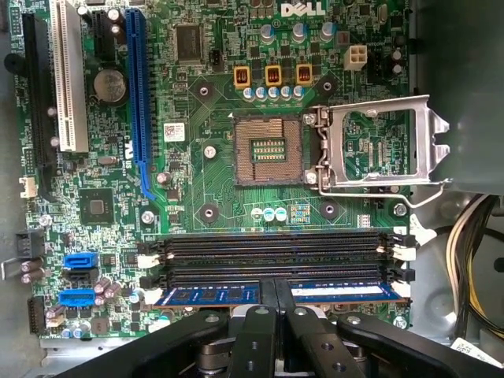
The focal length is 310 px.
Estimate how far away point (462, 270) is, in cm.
19.0
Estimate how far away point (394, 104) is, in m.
0.17
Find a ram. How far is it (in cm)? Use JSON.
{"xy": [209, 294], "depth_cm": 18.1}
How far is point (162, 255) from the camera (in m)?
0.18
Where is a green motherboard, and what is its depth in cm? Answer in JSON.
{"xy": [197, 182], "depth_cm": 19.4}
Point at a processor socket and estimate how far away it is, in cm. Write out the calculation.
Position in the image: (268, 150)
Edges: (267, 117), (269, 184)
Size in pixels = sqrt((269 - 267)**2 + (184 - 117)**2) = 67 px
Real size ~ 4.1 cm
Depth = focal length * real size / size in pixels = 310 * 4.1 / 67 = 19.0 cm
